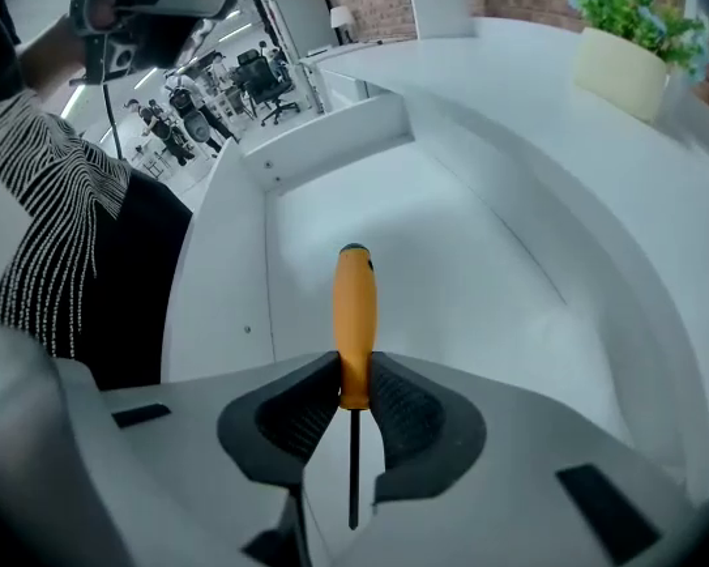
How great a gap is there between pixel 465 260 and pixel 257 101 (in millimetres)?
3824

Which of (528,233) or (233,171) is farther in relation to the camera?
(233,171)

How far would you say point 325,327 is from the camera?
0.201 metres

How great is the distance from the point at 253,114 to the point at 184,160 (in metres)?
1.627

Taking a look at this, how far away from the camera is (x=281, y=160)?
28.1 cm

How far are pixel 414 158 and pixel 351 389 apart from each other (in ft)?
1.014

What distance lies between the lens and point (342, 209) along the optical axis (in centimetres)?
25.4

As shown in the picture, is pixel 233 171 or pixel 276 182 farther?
pixel 276 182

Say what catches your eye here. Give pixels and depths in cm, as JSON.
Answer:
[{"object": "open white drawer", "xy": [466, 297], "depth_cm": 17.4}, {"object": "screwdriver", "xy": [354, 311], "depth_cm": 11.5}]

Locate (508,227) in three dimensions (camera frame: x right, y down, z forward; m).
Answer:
(0.174, -0.058, 0.182)

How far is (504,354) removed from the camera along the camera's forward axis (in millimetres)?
145

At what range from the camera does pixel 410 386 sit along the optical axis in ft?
0.244

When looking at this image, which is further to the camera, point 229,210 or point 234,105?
point 234,105

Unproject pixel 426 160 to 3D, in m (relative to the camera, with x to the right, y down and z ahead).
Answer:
(0.110, -0.186, 0.254)

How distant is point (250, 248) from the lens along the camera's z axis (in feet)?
0.740

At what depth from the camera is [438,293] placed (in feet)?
0.600

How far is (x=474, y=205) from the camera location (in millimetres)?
205

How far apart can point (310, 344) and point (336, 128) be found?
317 mm
